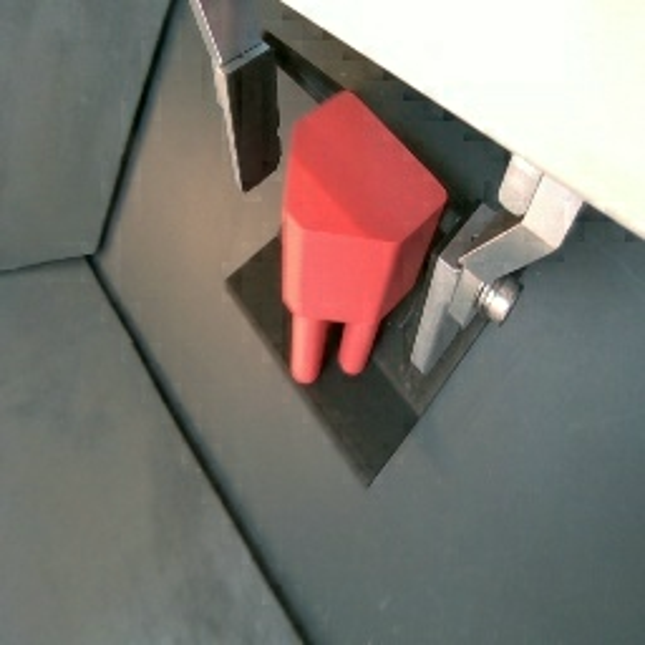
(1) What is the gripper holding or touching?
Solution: Possibly the red plug-shaped block
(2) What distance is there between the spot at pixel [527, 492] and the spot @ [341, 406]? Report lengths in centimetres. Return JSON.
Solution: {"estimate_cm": 10}
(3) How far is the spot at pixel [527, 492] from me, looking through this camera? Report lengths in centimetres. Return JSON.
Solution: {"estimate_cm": 19}
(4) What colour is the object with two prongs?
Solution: The object with two prongs is red.
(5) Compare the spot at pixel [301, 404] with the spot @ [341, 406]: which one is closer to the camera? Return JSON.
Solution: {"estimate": "spot @ [341, 406]"}
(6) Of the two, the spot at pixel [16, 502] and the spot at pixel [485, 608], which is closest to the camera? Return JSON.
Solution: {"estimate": "spot at pixel [485, 608]"}
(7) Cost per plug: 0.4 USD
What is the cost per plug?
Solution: 0.4 USD
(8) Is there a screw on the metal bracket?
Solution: Yes, there is a screw on the metal bracket.
